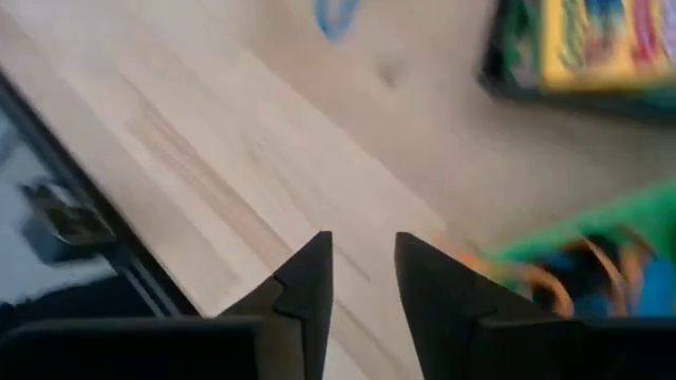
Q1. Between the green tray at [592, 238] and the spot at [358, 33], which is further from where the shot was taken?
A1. the spot at [358, 33]

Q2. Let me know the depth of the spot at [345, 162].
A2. about 259 mm

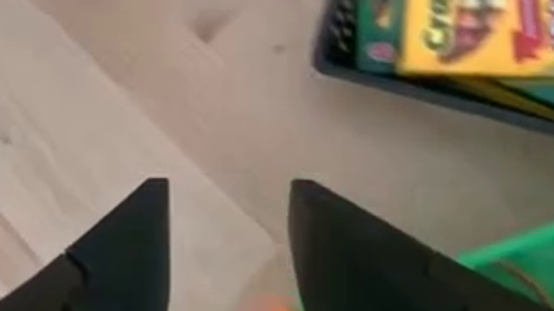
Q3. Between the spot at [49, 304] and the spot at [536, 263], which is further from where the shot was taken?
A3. the spot at [536, 263]

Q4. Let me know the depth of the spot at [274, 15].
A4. about 293 mm

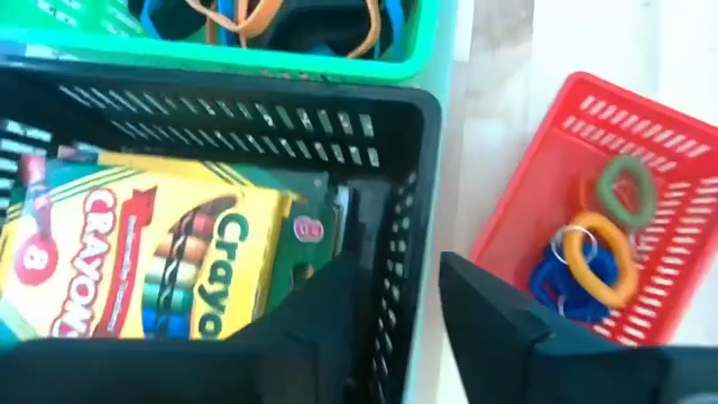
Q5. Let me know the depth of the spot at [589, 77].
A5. about 222 mm

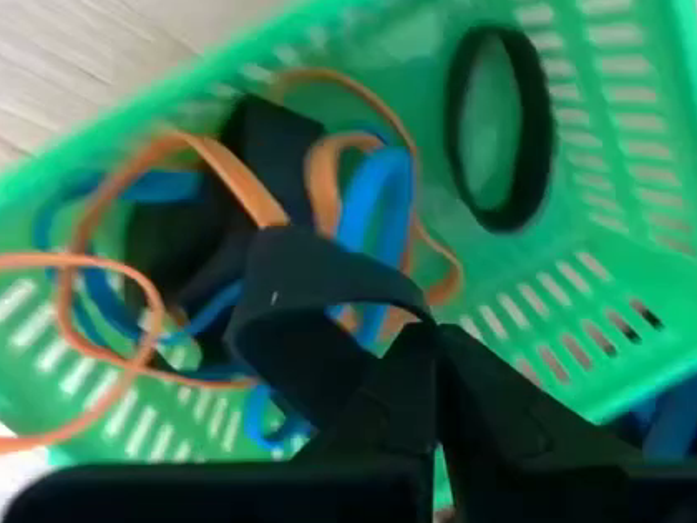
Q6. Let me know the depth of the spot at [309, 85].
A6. about 142 mm

